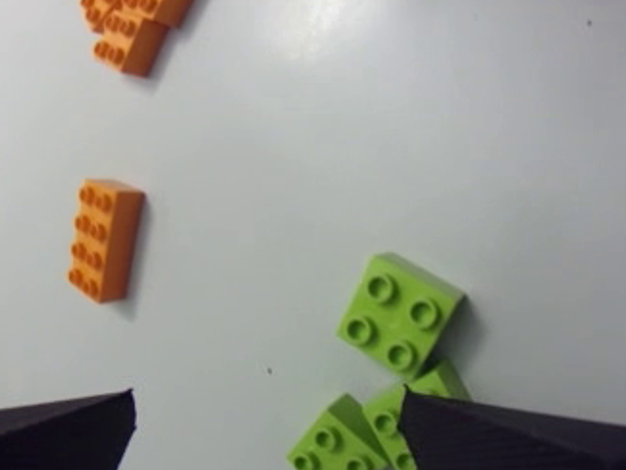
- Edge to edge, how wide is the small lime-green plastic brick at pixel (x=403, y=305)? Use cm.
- 3.0 cm.
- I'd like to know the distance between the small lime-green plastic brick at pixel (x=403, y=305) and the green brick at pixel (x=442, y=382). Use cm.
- 2.8 cm.
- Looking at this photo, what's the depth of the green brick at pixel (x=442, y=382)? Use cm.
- 12.8 cm.
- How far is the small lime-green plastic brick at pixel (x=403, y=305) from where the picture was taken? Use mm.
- 133 mm.
